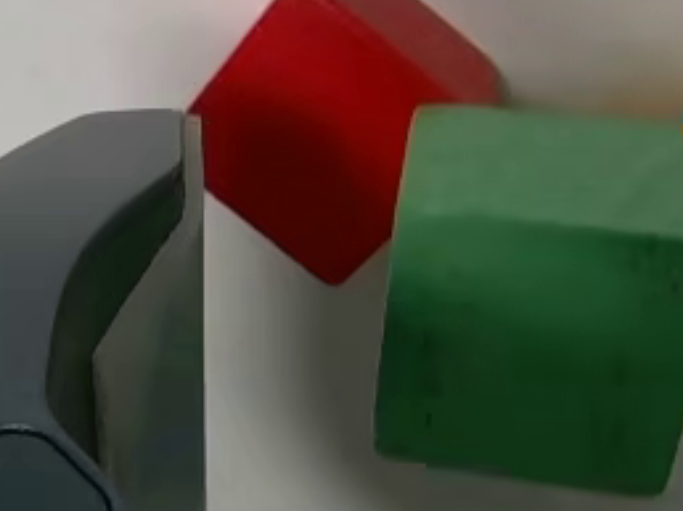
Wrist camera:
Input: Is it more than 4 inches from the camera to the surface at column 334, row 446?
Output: yep
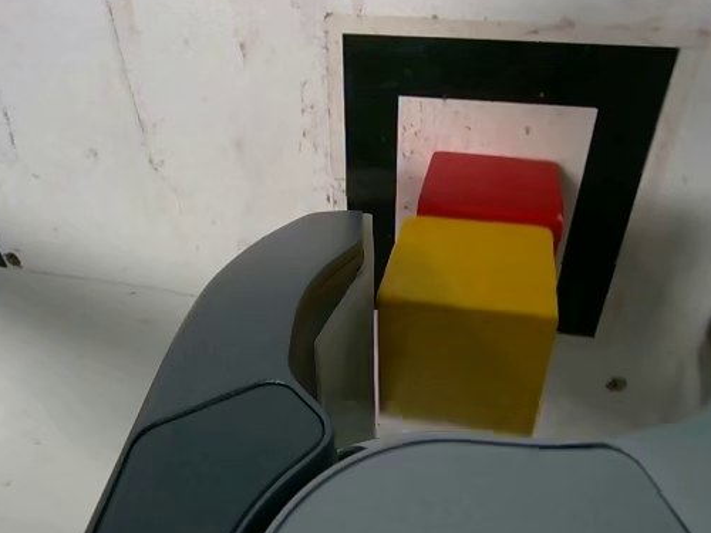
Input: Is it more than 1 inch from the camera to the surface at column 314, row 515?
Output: yep
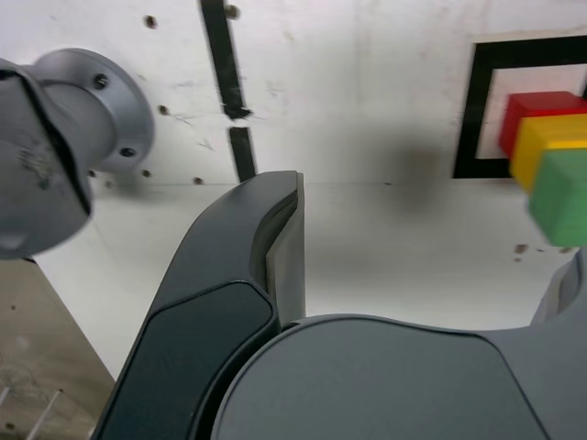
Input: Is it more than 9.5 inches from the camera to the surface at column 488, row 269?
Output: yep
